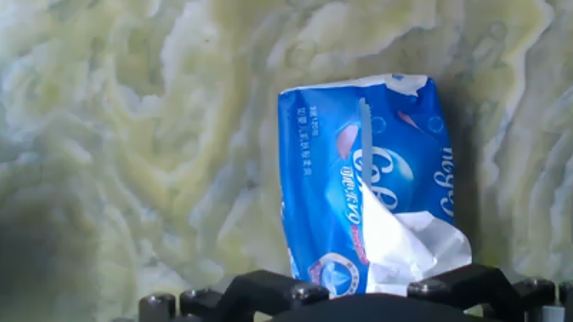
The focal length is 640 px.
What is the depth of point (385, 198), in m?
0.377
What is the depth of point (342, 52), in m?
0.423
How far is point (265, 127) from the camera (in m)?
0.420
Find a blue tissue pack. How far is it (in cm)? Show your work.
Position in the image: (325, 123)
Edge pixels: (283, 197), (452, 172)
Size in the image = sqrt((452 - 283)^2 + (197 - 172)^2) = 171 px
Physical size: about 10.6 cm
Depth = focal length * physical size / size in the image = 640 * 10.6 / 171 = 39.7 cm
